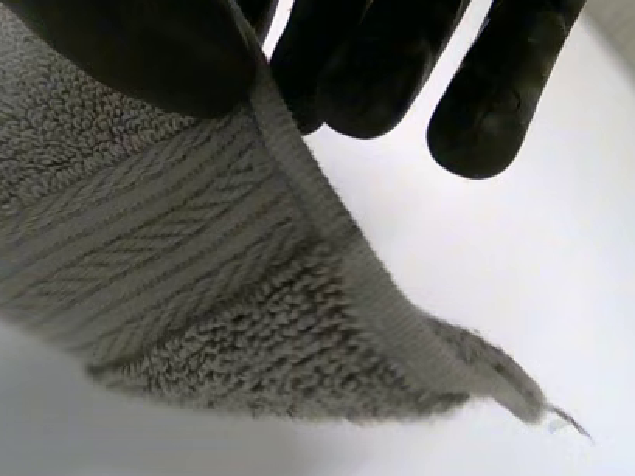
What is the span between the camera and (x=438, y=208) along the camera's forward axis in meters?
0.429

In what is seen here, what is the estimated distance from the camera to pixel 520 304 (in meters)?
0.434

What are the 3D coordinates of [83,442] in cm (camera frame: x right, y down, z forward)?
(-10.0, 8.7, 26.3)

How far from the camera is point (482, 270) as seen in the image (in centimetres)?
42.9

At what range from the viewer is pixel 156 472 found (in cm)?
27.4

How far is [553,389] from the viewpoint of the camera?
16.54 inches

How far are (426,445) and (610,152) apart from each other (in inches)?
13.21

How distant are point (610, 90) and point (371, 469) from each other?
439mm

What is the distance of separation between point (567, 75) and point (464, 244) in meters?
0.230

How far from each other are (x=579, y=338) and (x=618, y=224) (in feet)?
0.391

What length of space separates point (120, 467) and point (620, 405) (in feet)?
1.104

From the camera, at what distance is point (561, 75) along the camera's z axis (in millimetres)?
546

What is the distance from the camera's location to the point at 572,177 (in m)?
0.502

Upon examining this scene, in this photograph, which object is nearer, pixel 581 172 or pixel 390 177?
pixel 390 177

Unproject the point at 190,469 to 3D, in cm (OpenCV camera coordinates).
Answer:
(-5.7, 10.3, 28.1)

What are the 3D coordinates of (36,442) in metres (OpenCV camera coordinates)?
(-0.117, 0.085, 0.256)

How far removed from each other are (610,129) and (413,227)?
257 mm

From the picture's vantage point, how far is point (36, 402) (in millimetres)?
260

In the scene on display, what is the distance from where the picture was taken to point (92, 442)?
0.265m
